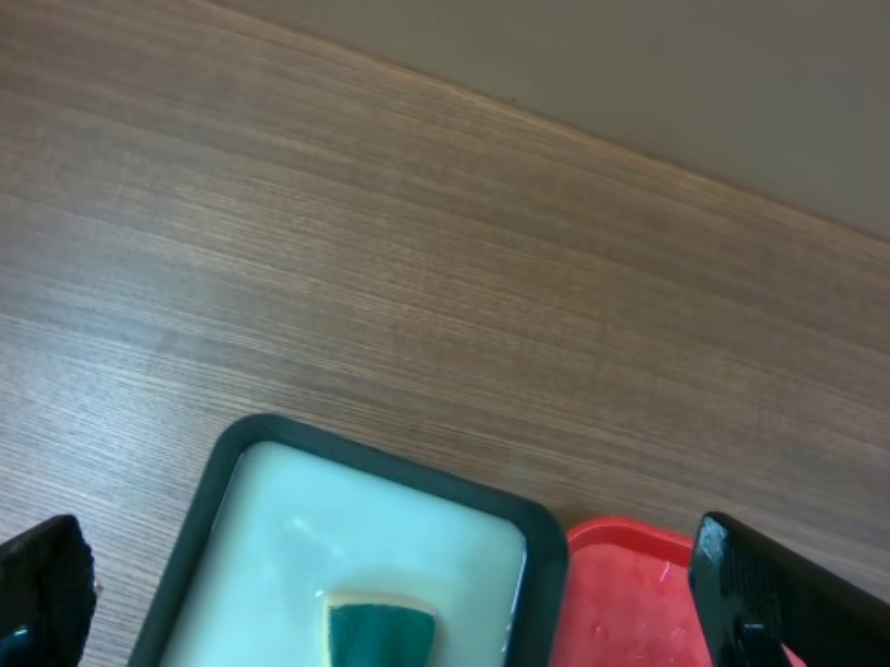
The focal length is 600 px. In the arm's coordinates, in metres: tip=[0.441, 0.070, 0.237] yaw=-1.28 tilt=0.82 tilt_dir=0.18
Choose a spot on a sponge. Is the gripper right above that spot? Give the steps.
Sponge: at (381, 629)
Where the gripper would land: (333, 552)
Gap right in the picture ≈ 0.023 m
Gap up in the picture ≈ -0.034 m
Picture right, in the arm's axes = (cos(yaw), sin(yaw)) = (cos(-1.28), sin(-1.28)) = (0.287, -0.958)
Picture up, in the arm's axes = (-sin(yaw), cos(yaw)) = (0.958, 0.287)
Move = gap right · picture right + gap up · picture up = 0.023 · (0.287, -0.958) + (-0.034) · (0.958, 0.287) = (-0.026, -0.032) m
New position = tip + move = (0.441, 0.070) + (-0.026, -0.032) = (0.415, 0.038) m
Distance to move = √((-0.026)² + (-0.032)²) = 0.041 m
Lined up (within 0.02 m)? 0.041 ≥ 0.02, so no
